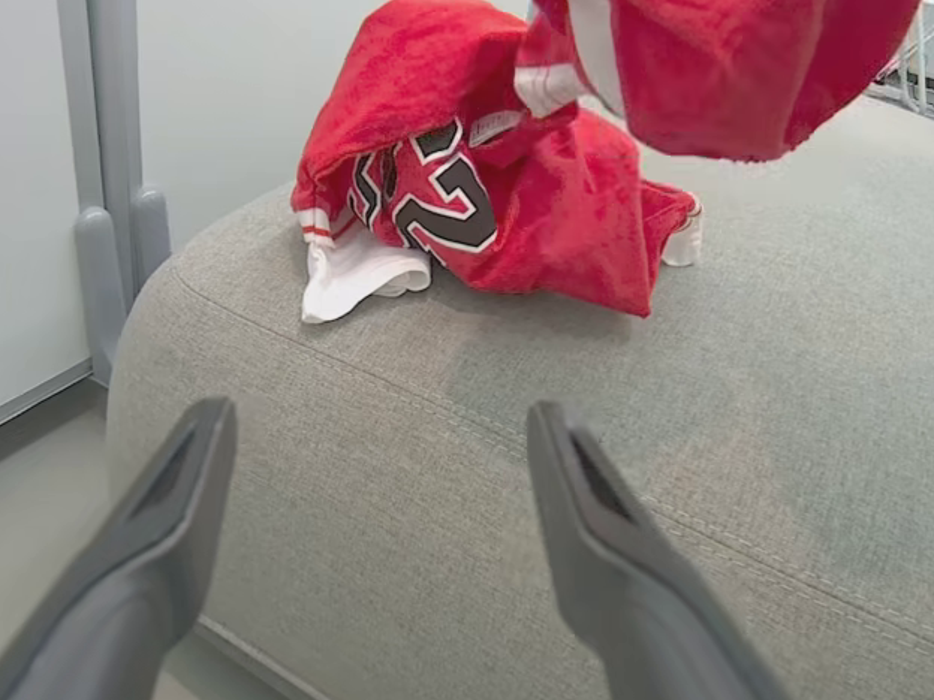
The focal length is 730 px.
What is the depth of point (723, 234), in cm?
45.4
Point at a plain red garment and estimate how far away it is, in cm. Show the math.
Location: (482, 184)
Edge pixels: (326, 103), (694, 203)
Size in the image = √((694 − 326)² + (203 − 103)²) = 381 px
Physical size ≈ 19.5 cm
Distance from the camera = focal length × physical size ÷ size in the image = 730 × 19.5 ÷ 381 = 37.4 cm
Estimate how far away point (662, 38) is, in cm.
20.7
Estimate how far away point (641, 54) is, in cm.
21.4
